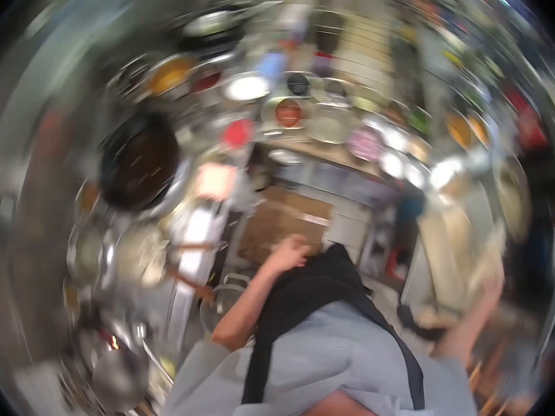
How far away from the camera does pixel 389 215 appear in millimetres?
1110

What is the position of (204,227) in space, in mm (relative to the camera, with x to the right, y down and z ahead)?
(-271, 71, 759)

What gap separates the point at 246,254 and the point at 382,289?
3.260 ft

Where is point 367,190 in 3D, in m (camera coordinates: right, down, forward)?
(0.540, -0.104, 1.206)

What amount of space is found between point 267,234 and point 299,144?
0.784m

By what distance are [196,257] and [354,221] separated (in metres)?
1.040

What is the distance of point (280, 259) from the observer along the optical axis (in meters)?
0.507

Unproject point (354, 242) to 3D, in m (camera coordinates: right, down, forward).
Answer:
(0.522, 0.236, 1.370)

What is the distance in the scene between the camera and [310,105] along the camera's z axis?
763 millimetres

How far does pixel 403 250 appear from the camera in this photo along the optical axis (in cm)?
89.1

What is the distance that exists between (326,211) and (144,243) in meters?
1.185

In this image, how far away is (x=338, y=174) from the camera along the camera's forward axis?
129.0cm

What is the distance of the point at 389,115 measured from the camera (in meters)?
0.765

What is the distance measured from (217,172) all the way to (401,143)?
29.41 inches

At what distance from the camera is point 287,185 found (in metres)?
1.510

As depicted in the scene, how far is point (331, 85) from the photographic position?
770 millimetres

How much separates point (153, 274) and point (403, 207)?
1.182m

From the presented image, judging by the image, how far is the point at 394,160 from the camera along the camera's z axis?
2.422 feet
